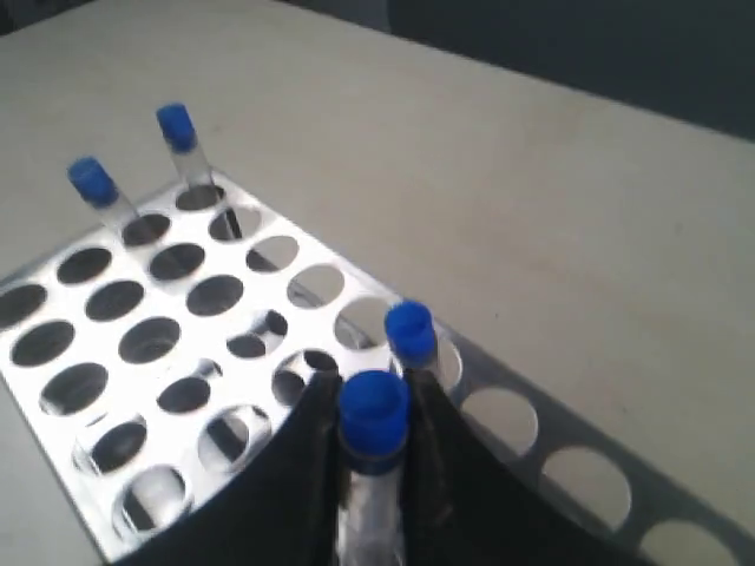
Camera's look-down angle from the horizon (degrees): 46
